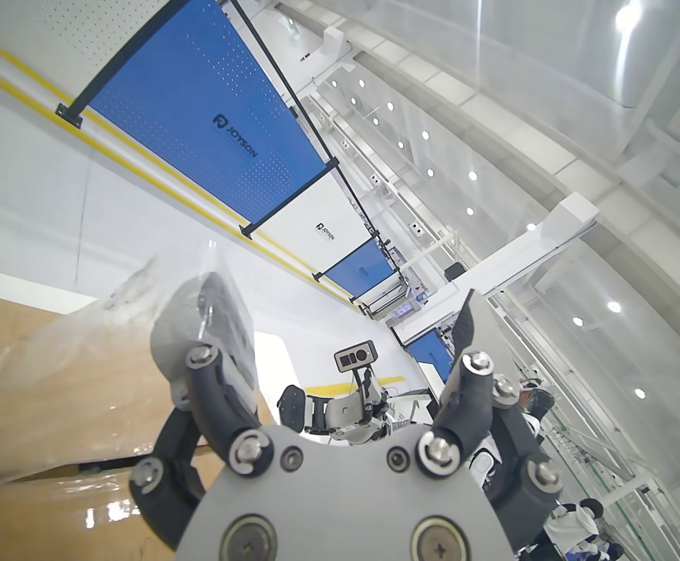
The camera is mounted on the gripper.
| pixel x=513, y=313 depth (m) | 6.43 |
| measured distance pixel x=513, y=313 to pixel x=314, y=258 (m) | 5.74 |
| pixel x=248, y=257 depth value (m) | 2.36 |
| sensor-to-pixel x=314, y=258 distance (m) | 3.39 |
| pixel x=270, y=116 vs pixel x=498, y=124 closest | pixel x=270, y=116 |
| pixel x=272, y=85 depth value (m) | 1.67 |
